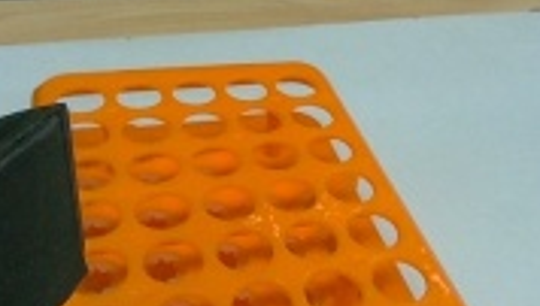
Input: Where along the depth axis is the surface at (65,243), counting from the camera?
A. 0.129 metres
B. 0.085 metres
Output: B. 0.085 metres
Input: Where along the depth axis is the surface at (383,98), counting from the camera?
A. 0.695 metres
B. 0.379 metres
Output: B. 0.379 metres
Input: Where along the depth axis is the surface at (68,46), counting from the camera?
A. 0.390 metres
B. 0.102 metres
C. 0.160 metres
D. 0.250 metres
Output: A. 0.390 metres
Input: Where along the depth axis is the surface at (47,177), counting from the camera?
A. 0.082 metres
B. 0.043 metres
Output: A. 0.082 metres
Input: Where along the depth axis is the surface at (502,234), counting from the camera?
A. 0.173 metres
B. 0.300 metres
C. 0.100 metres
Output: B. 0.300 metres
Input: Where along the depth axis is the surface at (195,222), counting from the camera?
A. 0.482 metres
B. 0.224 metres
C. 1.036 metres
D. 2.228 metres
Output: B. 0.224 metres
